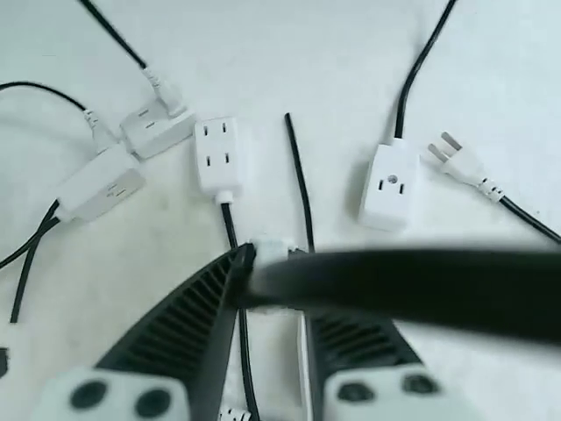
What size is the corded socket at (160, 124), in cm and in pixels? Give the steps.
True span ≈ 4.6 cm
Endpoints: (125, 142), (188, 110)
Span in the image = √((188 - 125)² + (142 - 110)²) = 71 px
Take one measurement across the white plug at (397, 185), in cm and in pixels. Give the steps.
True span ≈ 2.7 cm
Endpoints: (367, 179), (414, 189)
Span in the image = √((414 - 367)² + (189 - 179)²) = 48 px
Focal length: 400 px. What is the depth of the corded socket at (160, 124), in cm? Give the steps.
Distance from the camera = focal length · true span / span in the image = 400 · 4.6 / 71 = 25.9 cm
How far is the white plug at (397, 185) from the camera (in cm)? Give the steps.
Distance from the camera = focal length · true span / span in the image = 400 · 2.7 / 48 = 22.5 cm
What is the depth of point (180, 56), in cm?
30.9
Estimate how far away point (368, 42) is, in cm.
29.2
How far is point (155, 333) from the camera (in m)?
0.091
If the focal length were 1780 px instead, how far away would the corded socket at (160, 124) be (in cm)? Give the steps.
Distance from the camera = focal length · true span / span in the image = 1780 · 4.6 / 71 = 115.3 cm
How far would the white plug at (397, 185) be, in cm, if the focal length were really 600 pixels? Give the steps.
Distance from the camera = focal length · true span / span in the image = 600 · 2.7 / 48 = 33.8 cm
